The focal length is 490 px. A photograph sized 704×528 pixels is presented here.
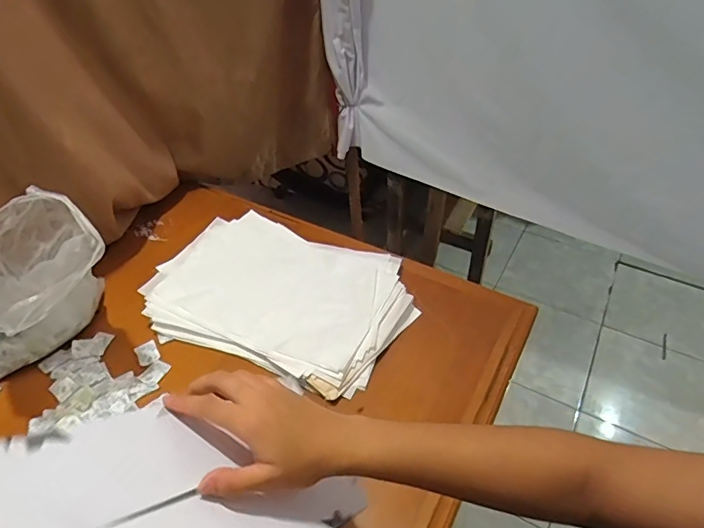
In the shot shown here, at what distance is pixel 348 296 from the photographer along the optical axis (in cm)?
78.8

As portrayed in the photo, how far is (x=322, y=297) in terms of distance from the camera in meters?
0.791

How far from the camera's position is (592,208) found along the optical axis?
1.045 metres

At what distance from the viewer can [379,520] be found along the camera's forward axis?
55.1 centimetres

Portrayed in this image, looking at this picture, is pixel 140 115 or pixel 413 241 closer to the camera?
pixel 140 115

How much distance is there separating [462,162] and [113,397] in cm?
83.3

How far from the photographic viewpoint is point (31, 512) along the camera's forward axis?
0.288 m

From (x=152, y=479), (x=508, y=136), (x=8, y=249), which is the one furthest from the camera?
(x=508, y=136)

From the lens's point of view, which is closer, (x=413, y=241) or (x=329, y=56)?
(x=329, y=56)

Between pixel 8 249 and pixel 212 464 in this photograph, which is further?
pixel 8 249

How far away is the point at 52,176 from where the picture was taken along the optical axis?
729 mm

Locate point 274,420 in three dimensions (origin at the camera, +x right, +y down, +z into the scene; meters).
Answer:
(-0.059, 0.119, 0.370)

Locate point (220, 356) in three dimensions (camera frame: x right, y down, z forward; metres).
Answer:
(-0.195, 0.138, 0.730)

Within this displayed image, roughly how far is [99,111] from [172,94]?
0.143m

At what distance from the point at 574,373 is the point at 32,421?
1.530 metres

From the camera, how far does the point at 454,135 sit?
1.088 m

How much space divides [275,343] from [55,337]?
12.39 inches

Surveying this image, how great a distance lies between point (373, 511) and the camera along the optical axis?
0.557 m

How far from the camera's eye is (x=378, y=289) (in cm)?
79.5

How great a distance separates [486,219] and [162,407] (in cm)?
140.9

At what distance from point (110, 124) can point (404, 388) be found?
66.2 centimetres

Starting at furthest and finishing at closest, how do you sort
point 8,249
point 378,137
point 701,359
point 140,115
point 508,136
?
1. point 701,359
2. point 378,137
3. point 508,136
4. point 140,115
5. point 8,249

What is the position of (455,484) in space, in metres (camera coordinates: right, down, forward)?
(0.080, 0.171, 0.373)
